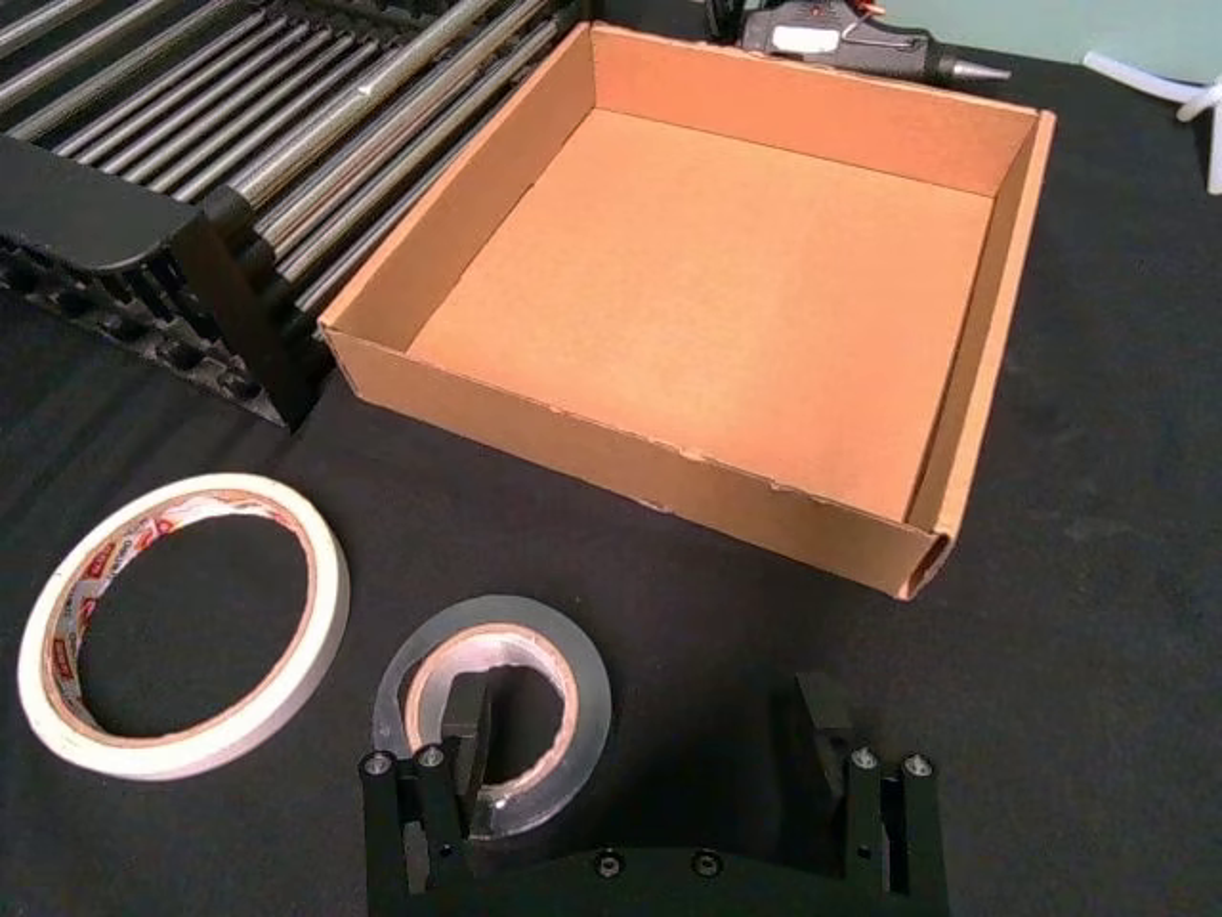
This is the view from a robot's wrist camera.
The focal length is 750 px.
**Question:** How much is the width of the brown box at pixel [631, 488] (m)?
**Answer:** around 0.202 meters

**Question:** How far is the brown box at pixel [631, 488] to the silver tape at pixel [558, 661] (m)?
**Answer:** around 0.064 meters

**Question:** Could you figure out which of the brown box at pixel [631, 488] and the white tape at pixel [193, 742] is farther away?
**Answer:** the brown box

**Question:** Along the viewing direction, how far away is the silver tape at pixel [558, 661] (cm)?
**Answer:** around 19.8 centimeters

